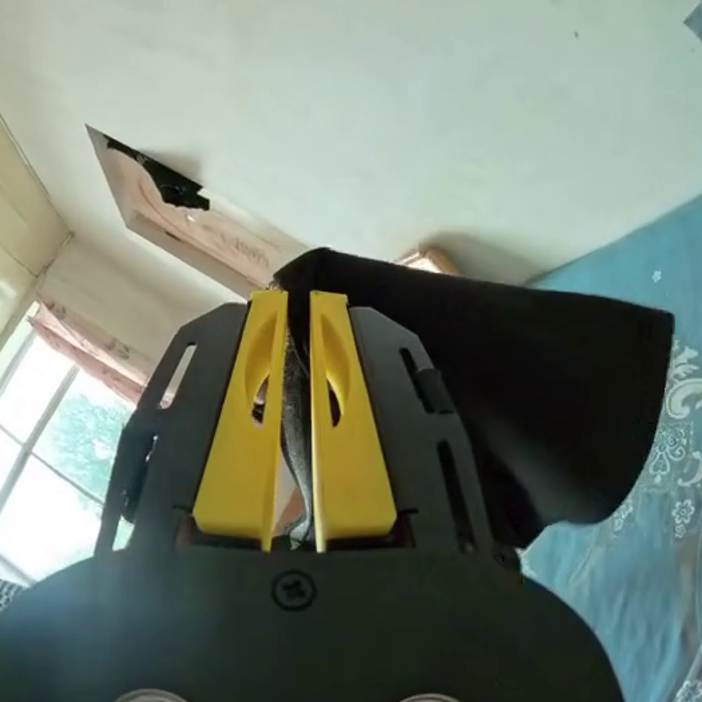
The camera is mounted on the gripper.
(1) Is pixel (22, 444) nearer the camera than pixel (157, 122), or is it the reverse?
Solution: pixel (157, 122)
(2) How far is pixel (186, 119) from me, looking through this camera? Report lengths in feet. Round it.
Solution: 3
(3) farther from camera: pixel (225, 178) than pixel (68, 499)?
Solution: No.
